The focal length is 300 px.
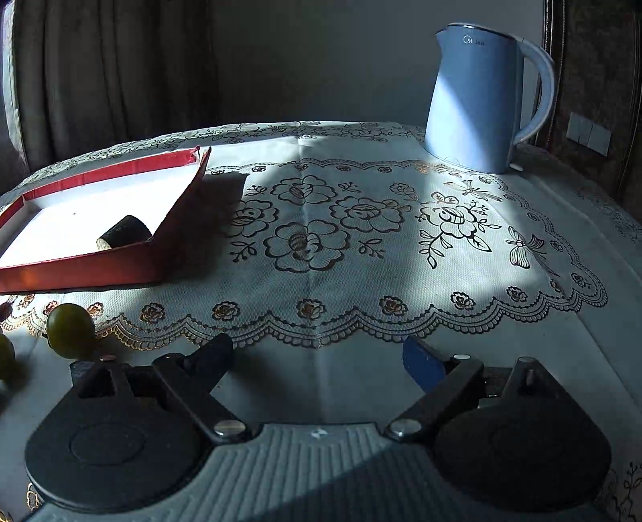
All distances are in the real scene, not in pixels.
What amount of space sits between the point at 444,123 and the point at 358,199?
0.235 metres

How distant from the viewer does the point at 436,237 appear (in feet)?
0.816

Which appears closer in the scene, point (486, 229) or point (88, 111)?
point (486, 229)

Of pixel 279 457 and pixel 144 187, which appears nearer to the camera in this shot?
pixel 279 457

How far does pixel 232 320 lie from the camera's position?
0.570 ft

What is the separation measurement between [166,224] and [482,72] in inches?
17.25

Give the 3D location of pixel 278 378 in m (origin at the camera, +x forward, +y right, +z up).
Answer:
(0.146, -0.020, -0.057)

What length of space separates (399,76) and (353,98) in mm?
213

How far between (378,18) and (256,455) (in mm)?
1311

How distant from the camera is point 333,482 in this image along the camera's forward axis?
0.042 meters

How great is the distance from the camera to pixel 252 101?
3.646 ft

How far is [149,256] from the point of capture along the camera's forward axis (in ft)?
0.595

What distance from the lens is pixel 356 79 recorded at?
40.33 inches

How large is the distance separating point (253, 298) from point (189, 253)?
0.078 meters

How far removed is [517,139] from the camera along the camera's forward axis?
36.1 centimetres

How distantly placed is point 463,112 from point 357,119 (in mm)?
853

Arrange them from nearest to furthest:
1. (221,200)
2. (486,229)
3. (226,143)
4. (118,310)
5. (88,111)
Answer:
(118,310)
(486,229)
(221,200)
(226,143)
(88,111)

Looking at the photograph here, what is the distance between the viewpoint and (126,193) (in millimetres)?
302

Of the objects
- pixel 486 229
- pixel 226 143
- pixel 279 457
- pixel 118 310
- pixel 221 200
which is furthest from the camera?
pixel 226 143

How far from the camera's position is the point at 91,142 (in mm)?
636

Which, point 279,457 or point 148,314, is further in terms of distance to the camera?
point 148,314

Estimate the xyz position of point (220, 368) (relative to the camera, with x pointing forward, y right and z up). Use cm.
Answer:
(12.5, -4.3, -4.5)

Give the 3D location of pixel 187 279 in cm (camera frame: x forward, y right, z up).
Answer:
(20.2, -9.3, -0.9)
